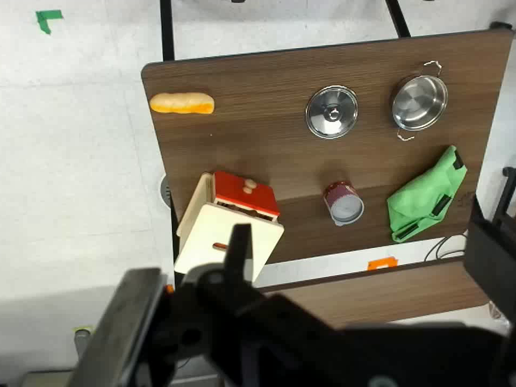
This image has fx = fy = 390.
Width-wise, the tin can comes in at seven centimetres.
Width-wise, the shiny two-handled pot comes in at eleven centimetres.
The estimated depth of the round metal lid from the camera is seventy centimetres.
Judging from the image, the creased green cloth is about twenty centimetres long.
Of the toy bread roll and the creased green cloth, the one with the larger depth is the creased green cloth.
